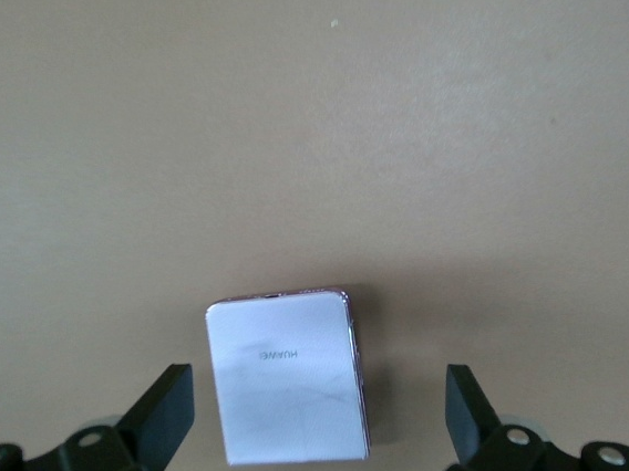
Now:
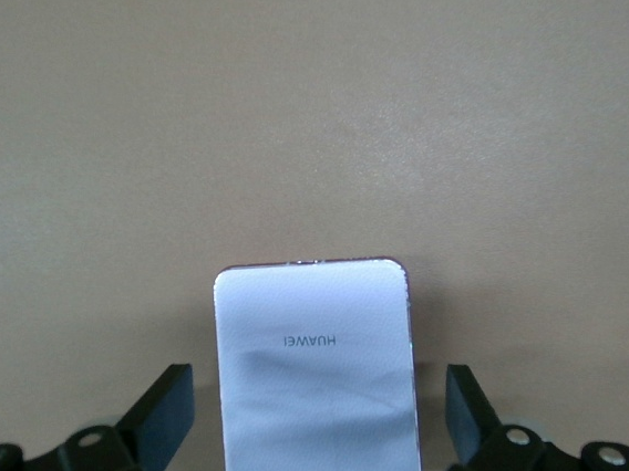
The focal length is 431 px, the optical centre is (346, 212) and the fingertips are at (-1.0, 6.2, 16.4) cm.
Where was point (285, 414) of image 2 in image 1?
[264, 409]
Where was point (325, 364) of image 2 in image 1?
[291, 372]
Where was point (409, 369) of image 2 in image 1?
[352, 373]
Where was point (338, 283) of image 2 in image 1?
[296, 311]
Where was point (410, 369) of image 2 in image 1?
[353, 373]
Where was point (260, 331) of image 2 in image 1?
[242, 348]
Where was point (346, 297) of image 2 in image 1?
[302, 322]
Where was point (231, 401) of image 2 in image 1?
[225, 402]
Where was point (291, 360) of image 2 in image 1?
[266, 370]
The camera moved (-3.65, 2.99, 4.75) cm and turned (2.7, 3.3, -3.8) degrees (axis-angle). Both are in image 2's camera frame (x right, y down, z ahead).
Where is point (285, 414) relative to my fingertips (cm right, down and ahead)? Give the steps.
Match in image 1: (264, 409)
Lens distortion: small
With the camera's turn undone = (264, 409) rotated by (-2.7, -3.3, 3.8) degrees = (222, 430)
Shift in x = 222 − 285 = -63 px
Pixels from centre = 222 − 346 = -124 px
Depth = (focal length × move right − pixels from centre × move ahead) ÷ shift = (431 × (-3.65) − (-124) × 4.75) ÷ (-63) = (-1573.15 − (-589)) ÷ (-63) = -984.15 ÷ (-63) = 15.6 cm
Right of the camera = (x − centre x) × depth ÷ focal length = (285 − 346) × 15.6 ÷ 431 = -2.2 cm
Down from the camera = (y − centre y) × depth ÷ focal length = (414 − 212) × 15.6 ÷ 431 = 7.3 cm
From the fingertips = (right, down, depth) − fingertips = (-2.2, 7.3, 15.6) − (-1.0, 6.2, 16.4) = (-1.2, 1.1, -0.8) cm
If I closed now, would that point be between the fingertips? maybe
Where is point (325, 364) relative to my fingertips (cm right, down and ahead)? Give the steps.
Match in image 1: (291, 372)
Lens distortion: small
With the camera's turn undone = (291, 372) rotated by (-2.7, -3.3, 3.8) degrees = (253, 392)
Shift in x = 253 − 325 = -72 px
Pixels from centre = 253 − 346 = -93 px
Depth = (focal length × move right − pixels from centre × move ahead) ÷ shift = (431 × (-3.65) − (-93) × 4.75) ÷ (-72) = (-1573.15 − (-441.75)) ÷ (-72) = -1131.4 ÷ (-72) = 15.7 cm
Right of the camera = (x − centre x) × depth ÷ focal length = (325 − 346) × 15.7 ÷ 431 = -0.8 cm
Down from the camera = (y − centre y) × depth ÷ focal length = (364 − 212) × 15.7 ÷ 431 = 5.5 cm
From the fingertips = (right, down, depth) − fingertips = (-0.8, 5.5, 15.7) − (-1.0, 6.2, 16.4) = (0.2, -0.7, -0.7) cm
If I closed now, would that point be between the fingertips? yes
